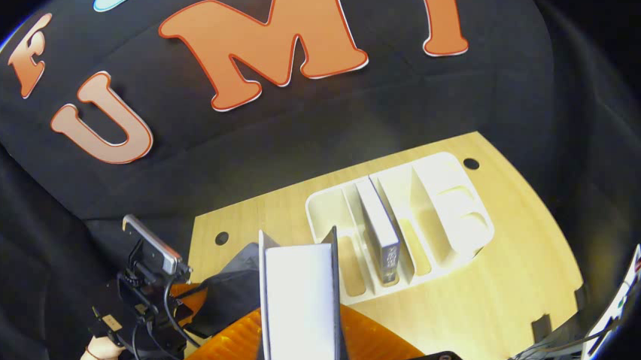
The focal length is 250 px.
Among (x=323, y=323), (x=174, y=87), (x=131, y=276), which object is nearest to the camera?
(x=323, y=323)

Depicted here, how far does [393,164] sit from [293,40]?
1.729 feet

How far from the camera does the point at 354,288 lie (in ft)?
1.714

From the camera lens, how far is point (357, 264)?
22.25 inches

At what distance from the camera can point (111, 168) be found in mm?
542

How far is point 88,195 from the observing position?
0.576 m

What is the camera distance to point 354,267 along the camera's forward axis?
22.09 inches

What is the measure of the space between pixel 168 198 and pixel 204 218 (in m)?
0.192

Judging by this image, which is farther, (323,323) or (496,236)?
(496,236)

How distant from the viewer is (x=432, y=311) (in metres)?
0.424

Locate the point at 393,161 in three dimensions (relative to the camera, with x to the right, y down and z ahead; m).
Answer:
(0.242, -0.072, 0.781)

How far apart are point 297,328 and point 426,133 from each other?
2.595ft

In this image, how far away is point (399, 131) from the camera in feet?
2.343

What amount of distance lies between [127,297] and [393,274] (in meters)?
0.487

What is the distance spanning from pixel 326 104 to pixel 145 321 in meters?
0.605

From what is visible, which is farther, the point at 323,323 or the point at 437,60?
the point at 437,60

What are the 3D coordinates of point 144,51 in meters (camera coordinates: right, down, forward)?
(-0.352, -0.333, 0.339)

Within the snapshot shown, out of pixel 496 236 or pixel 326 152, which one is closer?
pixel 496 236

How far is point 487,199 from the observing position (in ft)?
1.886

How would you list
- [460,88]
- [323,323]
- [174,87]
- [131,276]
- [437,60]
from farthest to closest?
[460,88], [437,60], [174,87], [131,276], [323,323]

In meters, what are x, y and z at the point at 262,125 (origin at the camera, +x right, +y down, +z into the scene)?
(-0.144, -0.160, 0.592)

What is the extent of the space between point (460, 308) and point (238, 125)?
730mm

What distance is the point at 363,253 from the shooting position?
0.581 meters
